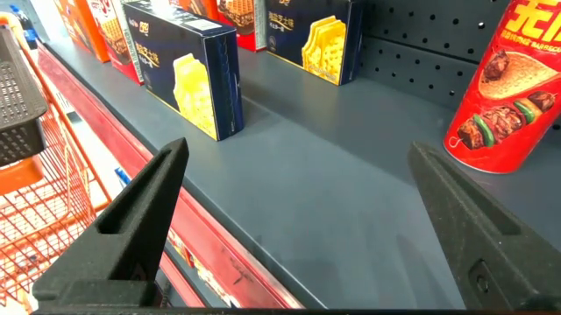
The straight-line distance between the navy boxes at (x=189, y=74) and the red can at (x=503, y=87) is 0.26 m.
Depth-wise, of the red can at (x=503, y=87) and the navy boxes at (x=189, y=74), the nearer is the red can.
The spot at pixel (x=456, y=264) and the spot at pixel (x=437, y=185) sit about 0.03 m from each other.
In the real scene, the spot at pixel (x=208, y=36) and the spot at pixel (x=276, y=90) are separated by 0.15 m, point to point.
